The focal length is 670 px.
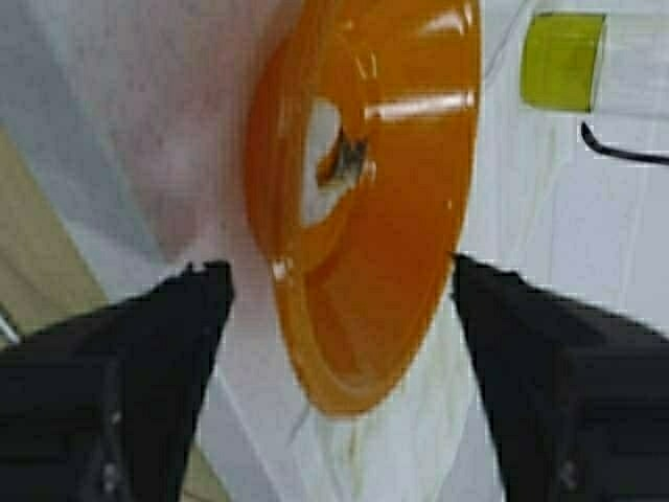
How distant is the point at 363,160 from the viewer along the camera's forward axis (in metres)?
0.285

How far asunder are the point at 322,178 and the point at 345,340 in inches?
2.46

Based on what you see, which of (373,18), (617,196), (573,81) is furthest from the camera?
(617,196)

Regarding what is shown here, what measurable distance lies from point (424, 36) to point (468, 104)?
0.118 ft

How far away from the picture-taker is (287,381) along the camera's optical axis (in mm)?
268

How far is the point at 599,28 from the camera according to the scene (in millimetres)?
539

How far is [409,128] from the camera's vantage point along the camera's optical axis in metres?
0.294

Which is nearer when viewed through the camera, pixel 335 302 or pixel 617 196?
pixel 335 302

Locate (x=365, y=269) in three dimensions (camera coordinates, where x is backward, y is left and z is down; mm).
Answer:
(-286, 0, 15)

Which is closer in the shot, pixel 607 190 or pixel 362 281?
pixel 362 281

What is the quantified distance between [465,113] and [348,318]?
0.337 ft

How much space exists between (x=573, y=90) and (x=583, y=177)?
0.339 metres

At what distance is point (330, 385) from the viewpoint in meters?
0.206

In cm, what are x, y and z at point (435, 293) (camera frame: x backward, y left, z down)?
(-29.0, -3.0, 2.6)

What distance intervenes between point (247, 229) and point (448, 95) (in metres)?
0.114

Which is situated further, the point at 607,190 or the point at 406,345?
the point at 607,190

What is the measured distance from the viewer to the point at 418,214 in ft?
0.988

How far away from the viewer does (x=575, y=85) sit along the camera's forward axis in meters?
0.547

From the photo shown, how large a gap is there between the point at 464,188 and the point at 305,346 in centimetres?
14.1

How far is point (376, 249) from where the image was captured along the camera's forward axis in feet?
0.958

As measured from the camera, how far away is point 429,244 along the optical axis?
300 millimetres

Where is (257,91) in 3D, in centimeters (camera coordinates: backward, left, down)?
(-21.3, 3.4, -4.5)

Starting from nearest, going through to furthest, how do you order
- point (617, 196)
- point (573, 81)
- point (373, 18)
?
point (373, 18), point (573, 81), point (617, 196)
